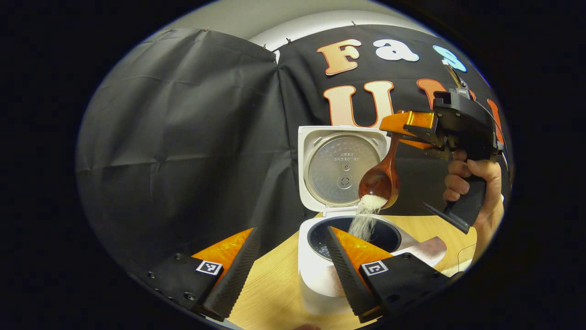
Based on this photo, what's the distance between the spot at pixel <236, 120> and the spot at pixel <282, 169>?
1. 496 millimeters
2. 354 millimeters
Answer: 2.
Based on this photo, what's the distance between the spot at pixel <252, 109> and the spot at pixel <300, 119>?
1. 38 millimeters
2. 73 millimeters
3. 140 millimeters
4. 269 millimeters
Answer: 4.
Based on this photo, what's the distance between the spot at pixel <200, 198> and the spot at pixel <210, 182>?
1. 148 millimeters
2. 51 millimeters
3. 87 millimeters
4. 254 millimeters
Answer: 3.
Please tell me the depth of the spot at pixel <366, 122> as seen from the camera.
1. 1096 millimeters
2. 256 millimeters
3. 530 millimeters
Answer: 3.
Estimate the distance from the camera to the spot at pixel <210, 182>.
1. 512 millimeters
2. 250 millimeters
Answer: 1.
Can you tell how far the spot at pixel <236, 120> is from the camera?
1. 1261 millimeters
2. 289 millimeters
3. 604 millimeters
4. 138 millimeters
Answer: 3.
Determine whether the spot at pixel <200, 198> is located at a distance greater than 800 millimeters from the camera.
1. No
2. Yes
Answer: 1.
